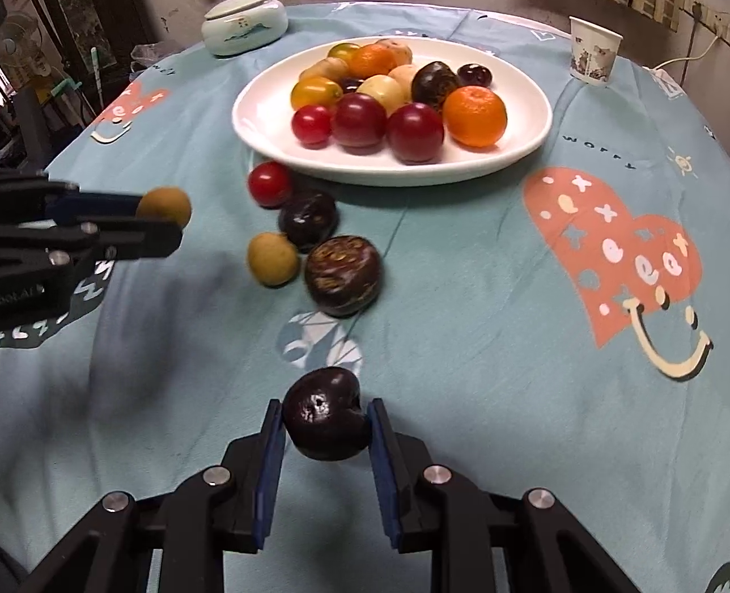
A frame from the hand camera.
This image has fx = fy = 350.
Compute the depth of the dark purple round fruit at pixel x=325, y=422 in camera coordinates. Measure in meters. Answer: The dark purple round fruit at pixel x=325, y=422 sits about 0.102 m away.
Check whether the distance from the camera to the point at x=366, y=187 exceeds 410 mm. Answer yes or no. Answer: no
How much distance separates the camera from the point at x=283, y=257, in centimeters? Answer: The point at x=283, y=257 sits about 17.7 cm away.
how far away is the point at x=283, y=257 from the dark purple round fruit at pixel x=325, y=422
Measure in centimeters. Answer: 10.0 cm or so.
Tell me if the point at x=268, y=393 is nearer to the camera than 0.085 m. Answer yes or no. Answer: no
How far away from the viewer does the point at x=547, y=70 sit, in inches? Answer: Maybe 12.5 in.
